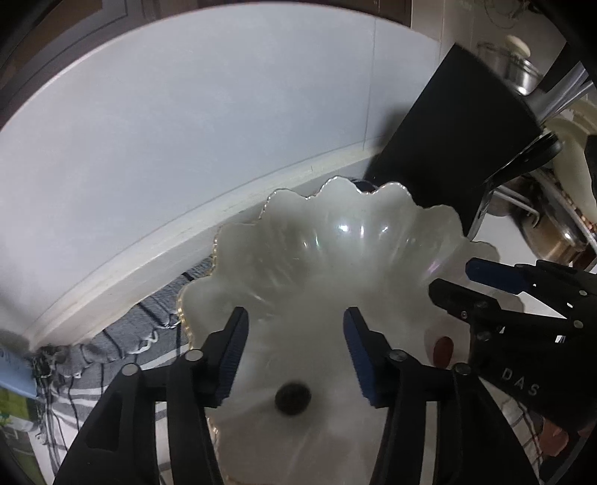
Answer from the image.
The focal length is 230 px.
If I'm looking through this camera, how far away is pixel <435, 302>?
13.0 centimeters
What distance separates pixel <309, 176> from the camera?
26.4 centimeters
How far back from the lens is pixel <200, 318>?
15.1 centimeters
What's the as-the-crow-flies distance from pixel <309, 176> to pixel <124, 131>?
20.6 centimeters
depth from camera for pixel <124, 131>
12.1 centimeters
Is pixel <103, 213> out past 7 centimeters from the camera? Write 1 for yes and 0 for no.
1
